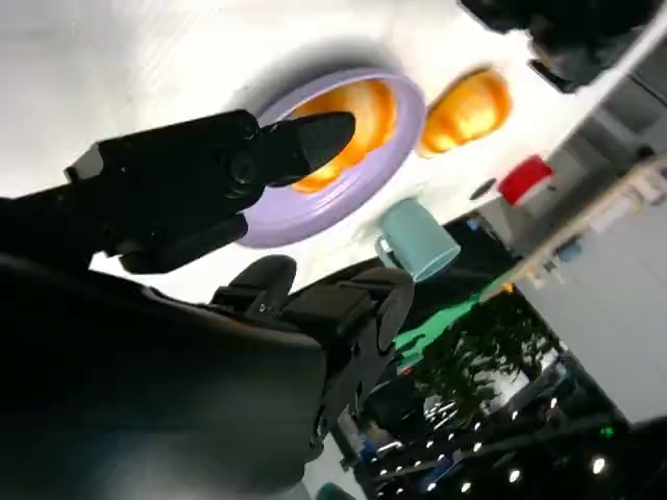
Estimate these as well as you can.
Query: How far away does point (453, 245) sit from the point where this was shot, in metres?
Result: Depth: 0.546 m.
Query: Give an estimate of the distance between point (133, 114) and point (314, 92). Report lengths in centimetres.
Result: 10.5 cm or so.
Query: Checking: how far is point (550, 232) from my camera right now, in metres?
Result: Around 2.067 m.
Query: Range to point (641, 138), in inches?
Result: It's roughly 70.5 in from the lens.
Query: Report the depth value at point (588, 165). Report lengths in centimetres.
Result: The depth is 191.7 cm.
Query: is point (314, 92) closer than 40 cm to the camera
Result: yes
